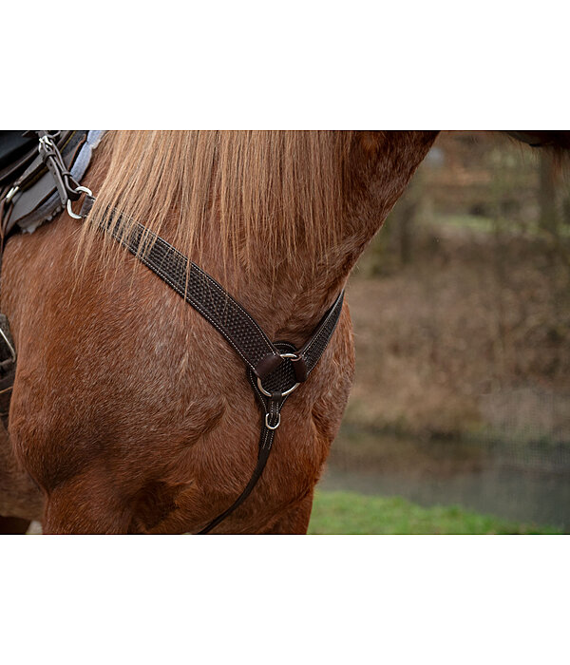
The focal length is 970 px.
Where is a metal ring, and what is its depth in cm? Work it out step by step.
Location: (270, 393)
Endpoints: (257, 387), (293, 390)
Size in the image = sqrt((293 - 257)^2 + (390 - 387)^2) = 36 px
True size: about 5.3 cm
Distance = focal length * true size / size in the image = 970 * 5.3 / 36 = 142.8 cm
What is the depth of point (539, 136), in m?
1.45
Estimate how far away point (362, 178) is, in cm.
136.5
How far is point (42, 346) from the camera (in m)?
1.45
